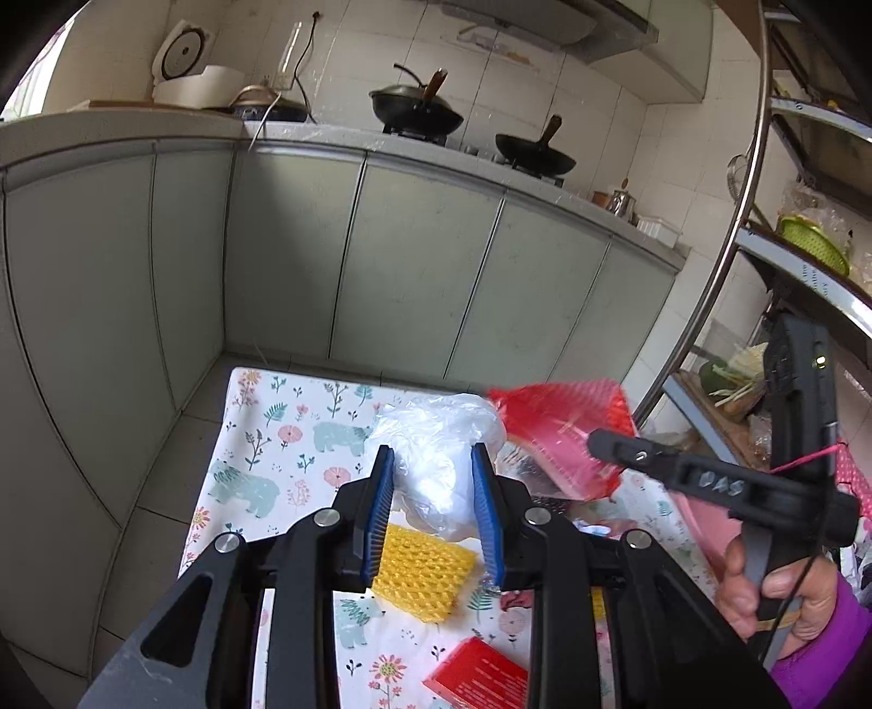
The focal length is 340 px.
Pick the nearer of the flower-and-bear tablecloth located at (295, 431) and the table stand grey-green cabinet doors.
Answer: The closer one is the flower-and-bear tablecloth.
What does the table stand grey-green cabinet doors measure across?
Answer: I'd say 375 mm.
